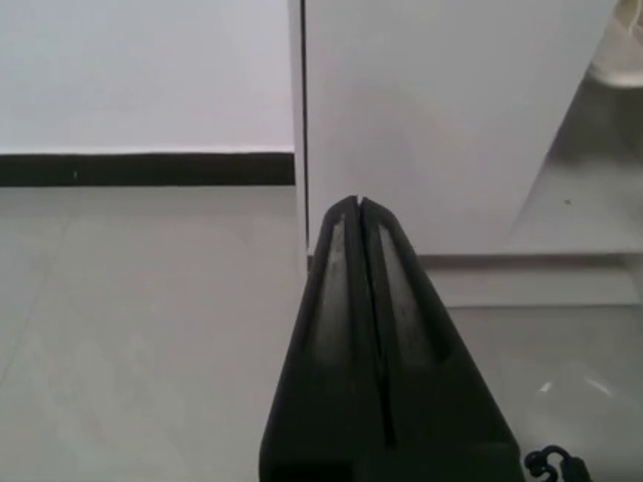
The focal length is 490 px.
Find the floor. Give the pixel, then the depth in centimeters. Not visible? Then just say 'n/a'.
Answer: (67,333), 64 cm
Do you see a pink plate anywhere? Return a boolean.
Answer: false
For the log: distance between point (499,88) and point (525,164)? Round it. Reply in plain English.
Answer: I'd say 10 cm.
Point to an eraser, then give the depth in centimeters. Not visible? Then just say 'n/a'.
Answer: n/a
